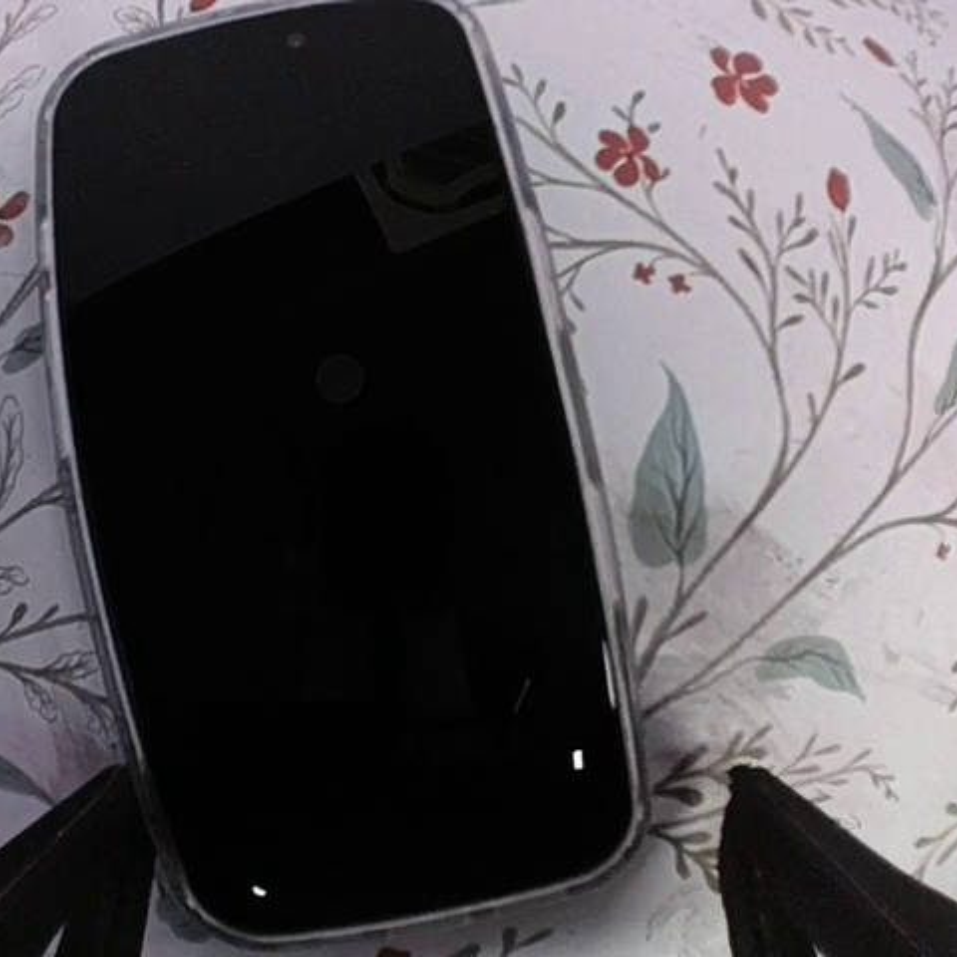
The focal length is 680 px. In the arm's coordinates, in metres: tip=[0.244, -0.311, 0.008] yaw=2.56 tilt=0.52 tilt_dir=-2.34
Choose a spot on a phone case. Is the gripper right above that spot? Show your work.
Phone case: pixel (543, 268)
Where the gripper would land: (435, 814)
Offset right in the picture ~ 0.018 m
Offset up in the picture ~ 0.085 m
Picture right, in the arm's axes = (cos(yaw), sin(yaw)) = (cos(2.56), sin(2.56)) = (-0.836, 0.549)
Picture up, in the arm's axes = (-sin(yaw), cos(yaw)) = (-0.549, -0.836)
Move = offset right * picture right + offset up * picture up = 0.018 * (-0.836, 0.549) + 0.085 * (-0.549, -0.836) = (-0.062, -0.061) m
Goal = tip + move = (0.244, -0.311) + (-0.062, -0.061) = (0.182, -0.372) m
Distance to move = sqrt((-0.062)**2 + (-0.061)**2) = 0.087 m
Lined up (within 0.02 m)? 0.087 >= 0.02, so no
